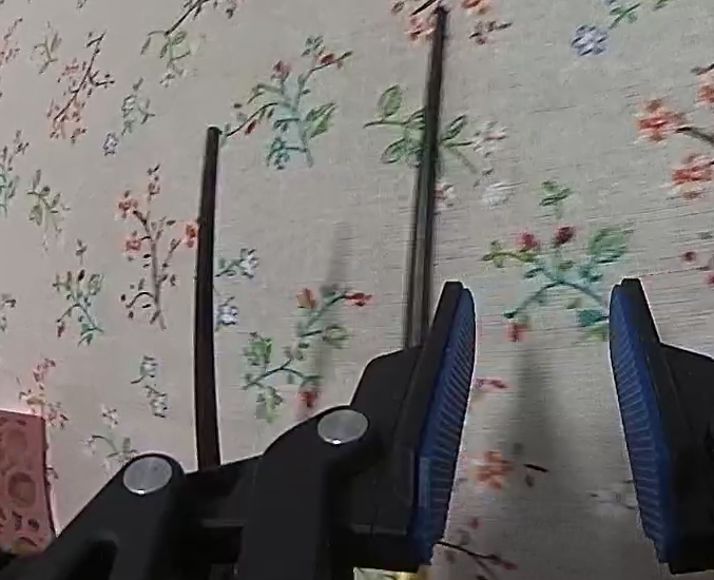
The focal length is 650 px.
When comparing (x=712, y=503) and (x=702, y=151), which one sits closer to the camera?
(x=712, y=503)

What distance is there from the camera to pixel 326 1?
213mm

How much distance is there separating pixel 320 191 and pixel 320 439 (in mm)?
127

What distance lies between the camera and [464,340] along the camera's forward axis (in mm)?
116

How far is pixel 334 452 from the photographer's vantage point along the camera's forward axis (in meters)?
0.082

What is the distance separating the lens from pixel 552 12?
0.551 ft

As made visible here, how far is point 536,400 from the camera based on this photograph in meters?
0.158

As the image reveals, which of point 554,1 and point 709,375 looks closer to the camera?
point 709,375

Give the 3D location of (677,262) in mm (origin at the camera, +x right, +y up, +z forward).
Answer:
(76, 5, 142)

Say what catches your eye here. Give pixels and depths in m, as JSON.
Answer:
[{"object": "held chopstick", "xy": [206, 291], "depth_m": 0.221}]

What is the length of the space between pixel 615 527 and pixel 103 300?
203 millimetres

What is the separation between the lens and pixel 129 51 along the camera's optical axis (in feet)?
0.889

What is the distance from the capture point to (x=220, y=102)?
0.762 feet

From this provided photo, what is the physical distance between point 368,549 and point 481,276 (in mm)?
108

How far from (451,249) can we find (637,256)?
5.1cm

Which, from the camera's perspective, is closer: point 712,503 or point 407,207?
point 712,503

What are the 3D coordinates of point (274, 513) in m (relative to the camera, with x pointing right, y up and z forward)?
(-0.011, -0.026, 0.073)

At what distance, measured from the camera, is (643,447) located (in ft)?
0.271
